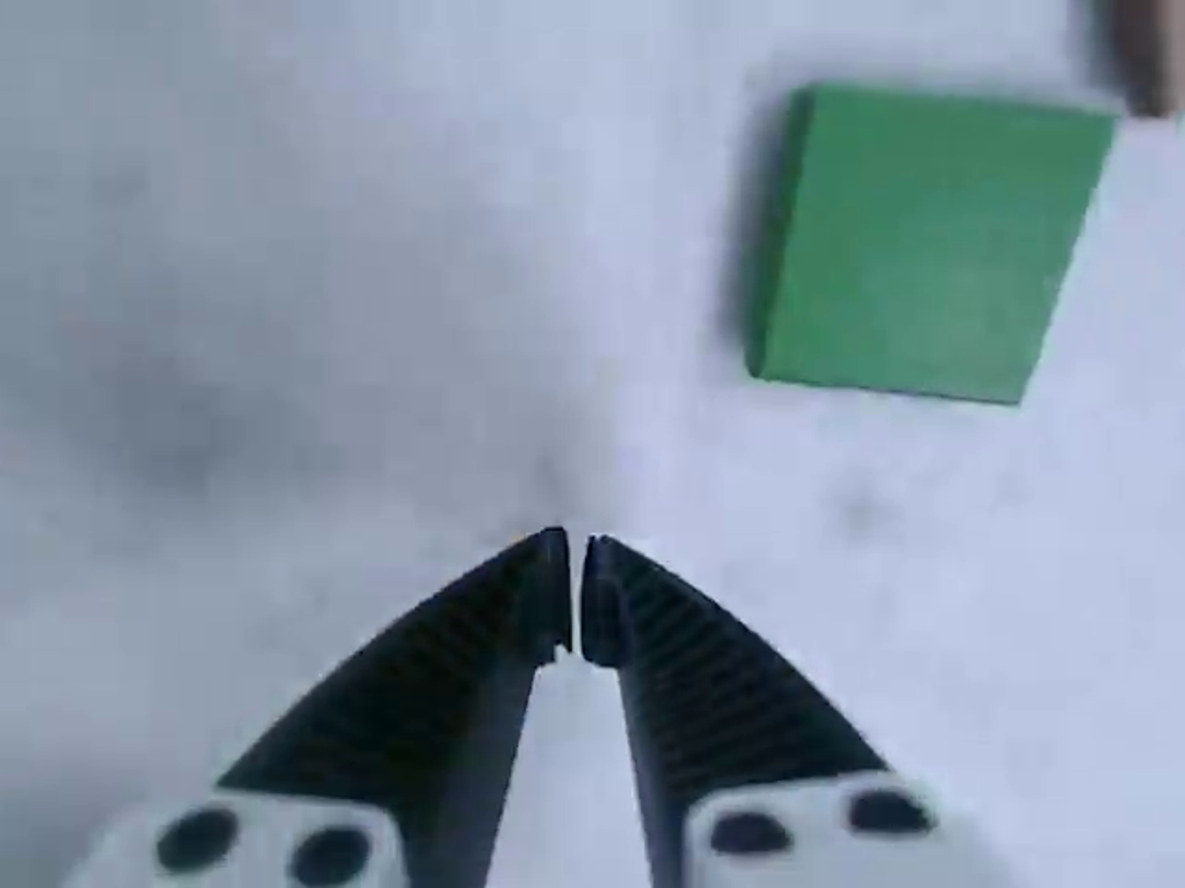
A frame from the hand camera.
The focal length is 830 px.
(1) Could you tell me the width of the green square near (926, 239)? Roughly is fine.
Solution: The width of the green square near (926, 239) is 4 centimetres.
